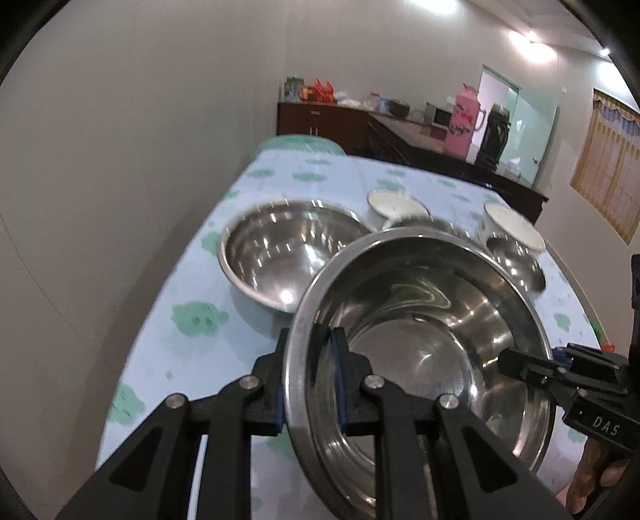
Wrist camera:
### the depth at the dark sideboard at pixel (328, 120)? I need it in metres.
2.275 m

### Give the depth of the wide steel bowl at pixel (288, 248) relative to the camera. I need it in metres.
0.309 m

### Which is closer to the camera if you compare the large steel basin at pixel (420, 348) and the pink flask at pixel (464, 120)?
the large steel basin

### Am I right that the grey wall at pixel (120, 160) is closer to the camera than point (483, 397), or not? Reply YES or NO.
NO

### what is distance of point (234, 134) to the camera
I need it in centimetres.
109.3 cm

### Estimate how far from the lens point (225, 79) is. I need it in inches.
31.1 in

